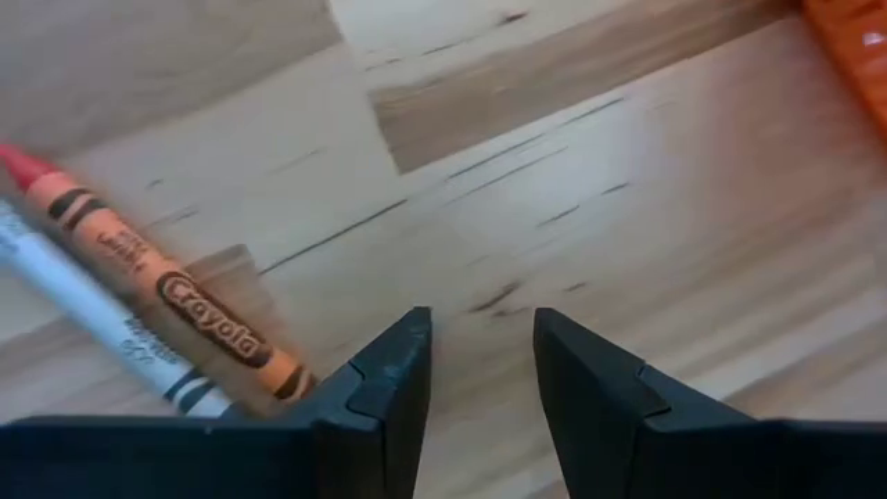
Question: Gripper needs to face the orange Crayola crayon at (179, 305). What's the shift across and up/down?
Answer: left 7.0 centimeters; up 1.0 centimeters

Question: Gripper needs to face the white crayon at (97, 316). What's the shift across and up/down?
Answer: left 8.6 centimeters; up 1.0 centimeters

